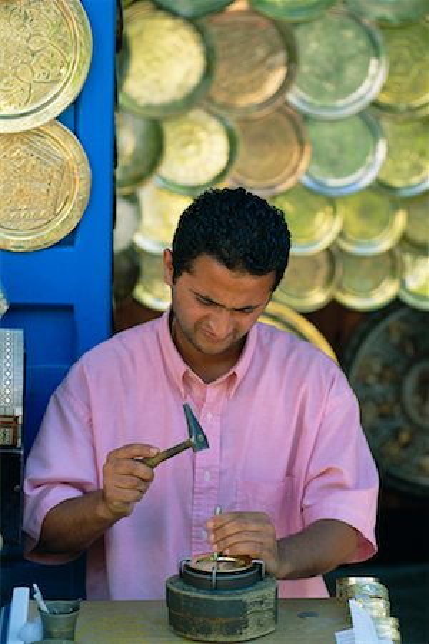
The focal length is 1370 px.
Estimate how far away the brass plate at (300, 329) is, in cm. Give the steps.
Edge pixels: (259, 318), (338, 361)
Real size: about 30.7 cm
Apparent size = sqrt((338 - 259)^2 + (361 - 318)^2) = 90 px
Distance from the camera = focal length * real size / apparent size = 1370 * 30.7 / 90 = 467.3 cm
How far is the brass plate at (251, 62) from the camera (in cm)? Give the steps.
Edge pixels: (246, 9), (245, 114)
Real size: about 34.6 cm
Apparent size = sqrt((246 - 245)^2 + (114 - 9)^2) = 105 px
Distance from the camera = focal length * real size / apparent size = 1370 * 34.6 / 105 = 451.4 cm
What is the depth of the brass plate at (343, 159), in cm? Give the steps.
Edge pixels: (310, 152), (386, 152)
Real size: about 25.7 cm
Apparent size = 386 - 310 = 76 px
Distance from the camera = focal length * real size / apparent size = 1370 * 25.7 / 76 = 463.3 cm
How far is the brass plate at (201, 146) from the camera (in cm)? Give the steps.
Edge pixels: (196, 107), (196, 195)
Real size: about 28.6 cm
Apparent size = 195 - 107 = 88 px
Distance from the camera = focal length * real size / apparent size = 1370 * 28.6 / 88 = 445.2 cm
